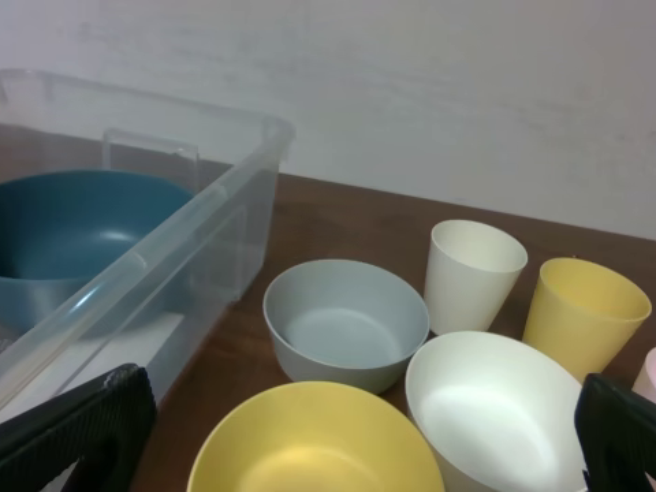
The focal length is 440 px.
1. For my depth test, please say which of the surface at (498, 66) and the surface at (112, 108) is the farther object.
surface at (498, 66)
2. From the camera, how far is the surface at (171, 298)? [cm] Leave out the unit.
25.3
3. Camera-wise, the surface at (207, 111) or the surface at (498, 32), which is closer?
surface at (207, 111)
